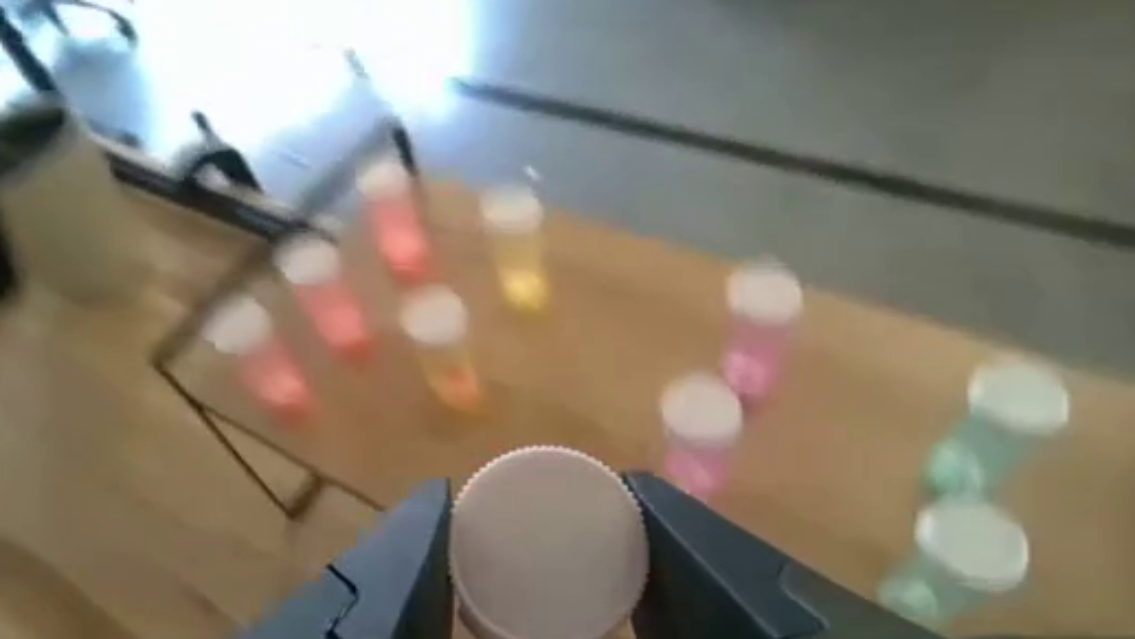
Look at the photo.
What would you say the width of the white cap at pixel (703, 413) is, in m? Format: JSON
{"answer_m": 0.027}
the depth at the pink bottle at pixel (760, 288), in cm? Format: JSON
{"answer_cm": 27.4}
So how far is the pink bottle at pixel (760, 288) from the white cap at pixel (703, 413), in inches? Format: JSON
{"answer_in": 2.5}
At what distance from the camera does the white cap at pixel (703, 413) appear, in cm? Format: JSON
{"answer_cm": 24.7}
